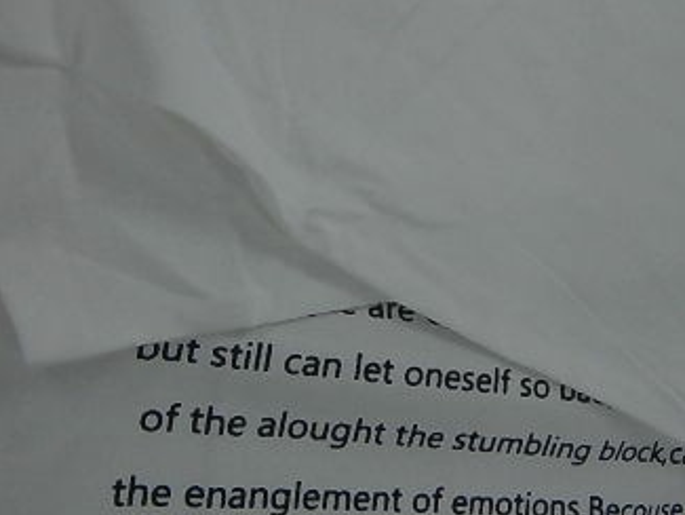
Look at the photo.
distance from camera to the surface at (466, 494): 351 mm
dist the surface at (22, 188) to the surface at (380, 106): 120 mm
the surface at (557, 418) to the surface at (28, 482) straight line: 180 mm
proximity winner the surface at (22, 188) vs the surface at (557, 418): the surface at (22, 188)
sensor-to-surface at (28, 482) distance: 301 mm
